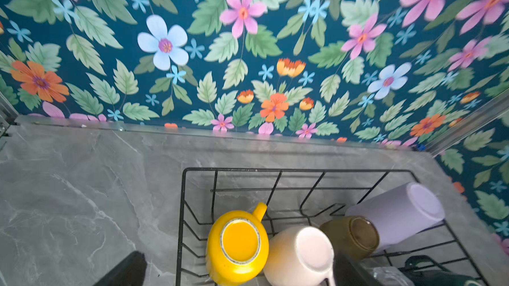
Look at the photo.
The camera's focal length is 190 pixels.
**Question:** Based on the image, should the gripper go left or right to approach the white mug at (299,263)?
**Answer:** right

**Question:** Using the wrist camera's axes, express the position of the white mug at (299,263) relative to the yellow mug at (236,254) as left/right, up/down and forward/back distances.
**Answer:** 7.8 cm right / 1.4 cm down / 0.7 cm forward

